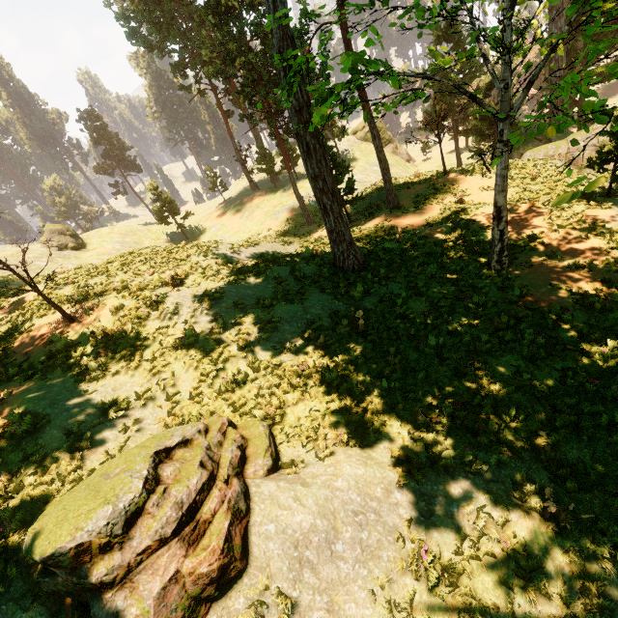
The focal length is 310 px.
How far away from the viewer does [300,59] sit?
7473 millimetres

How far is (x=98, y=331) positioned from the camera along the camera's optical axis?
10156mm

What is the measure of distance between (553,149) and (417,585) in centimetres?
2978

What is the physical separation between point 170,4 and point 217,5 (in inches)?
685

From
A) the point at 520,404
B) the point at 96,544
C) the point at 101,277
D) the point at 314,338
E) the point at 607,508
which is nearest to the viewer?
the point at 96,544

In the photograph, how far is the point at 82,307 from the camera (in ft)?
37.7

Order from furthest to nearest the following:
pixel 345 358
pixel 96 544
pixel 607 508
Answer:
pixel 345 358, pixel 607 508, pixel 96 544

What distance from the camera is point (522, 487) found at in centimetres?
571

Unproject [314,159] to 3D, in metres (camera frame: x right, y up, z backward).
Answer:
(0.18, 5.17, -10.71)

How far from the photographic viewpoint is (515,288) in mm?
9820

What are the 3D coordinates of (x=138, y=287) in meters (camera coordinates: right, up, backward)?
(-6.71, 0.86, -12.17)

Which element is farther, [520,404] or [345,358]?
[345,358]

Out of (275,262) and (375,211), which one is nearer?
(275,262)

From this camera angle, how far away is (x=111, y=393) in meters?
8.16

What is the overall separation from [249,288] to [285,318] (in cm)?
246

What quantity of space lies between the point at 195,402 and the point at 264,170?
41.9m

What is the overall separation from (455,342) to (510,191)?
13154 millimetres

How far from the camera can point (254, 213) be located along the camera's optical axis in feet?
138

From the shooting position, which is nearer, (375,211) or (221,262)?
(221,262)

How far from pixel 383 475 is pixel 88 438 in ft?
21.5

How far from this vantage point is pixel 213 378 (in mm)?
8484

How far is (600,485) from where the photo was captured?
559 cm

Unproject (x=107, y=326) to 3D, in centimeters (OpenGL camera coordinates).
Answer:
(-628, -56, -963)
